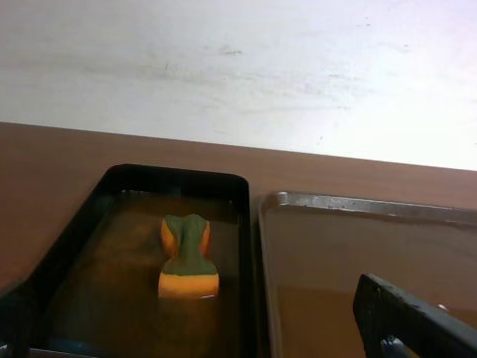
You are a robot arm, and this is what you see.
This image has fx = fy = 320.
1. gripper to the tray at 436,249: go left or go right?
right
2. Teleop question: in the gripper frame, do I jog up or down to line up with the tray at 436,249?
down
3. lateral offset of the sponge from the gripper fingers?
left 0.8 centimetres
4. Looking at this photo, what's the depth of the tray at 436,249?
37.9 centimetres
